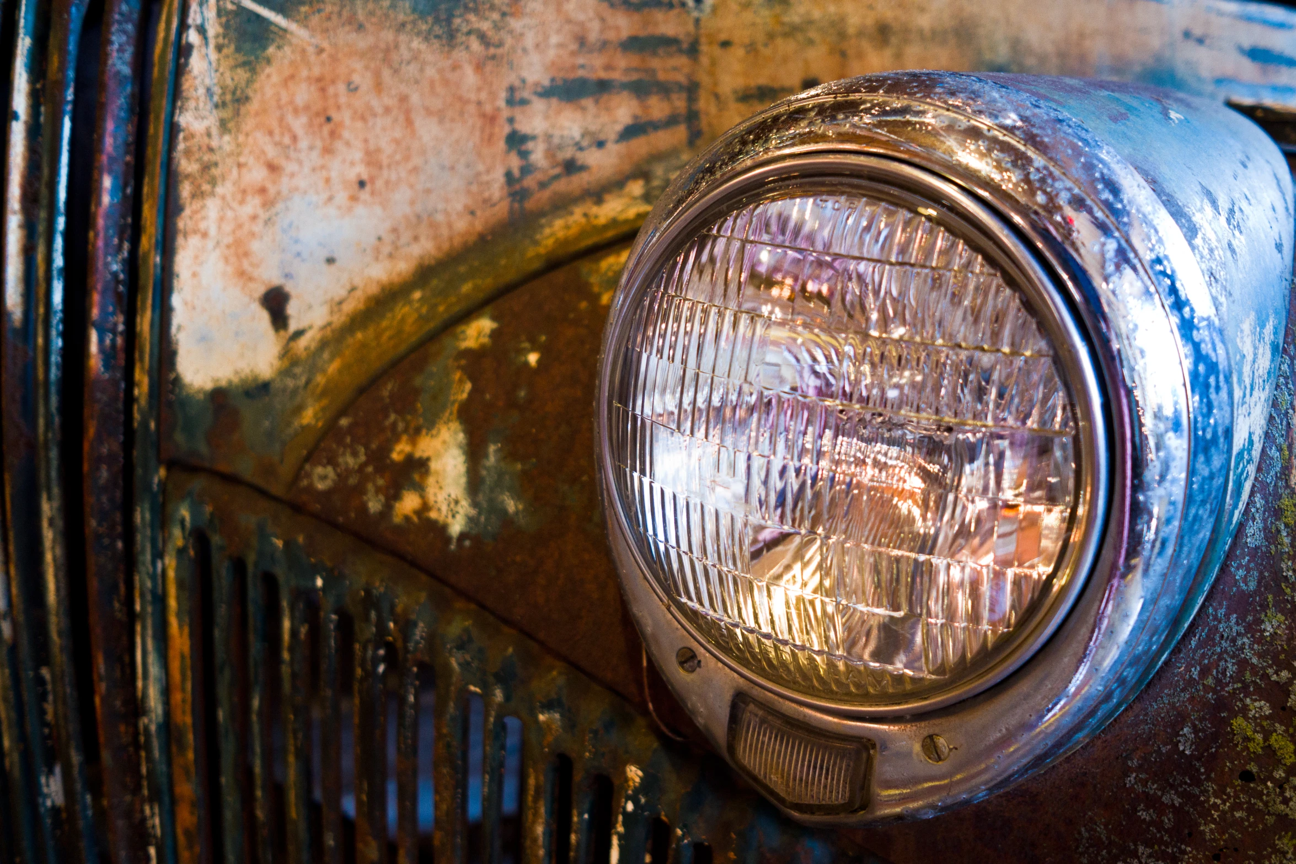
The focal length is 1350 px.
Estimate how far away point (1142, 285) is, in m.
0.403
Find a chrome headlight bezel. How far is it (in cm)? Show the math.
Location: (1141, 363)
Edge pixels: (943, 809), (1125, 88)
Apparent size = √((1125 - 943)² + (809 - 88)²) = 744 px
Actual size ≈ 23.7 cm
Depth = focal length · actual size / apparent size = 1350 · 23.7 / 744 = 43.0 cm
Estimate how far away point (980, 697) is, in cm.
43.9
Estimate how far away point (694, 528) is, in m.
0.479
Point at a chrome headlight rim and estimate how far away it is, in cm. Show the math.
Location: (1038, 301)
Edge pixels: (750, 161), (1046, 639)
Apparent size = √((1046 - 750)² + (639 - 161)²) = 562 px
Actual size ≈ 17.7 cm
Depth = focal length · actual size / apparent size = 1350 · 17.7 / 562 = 42.5 cm
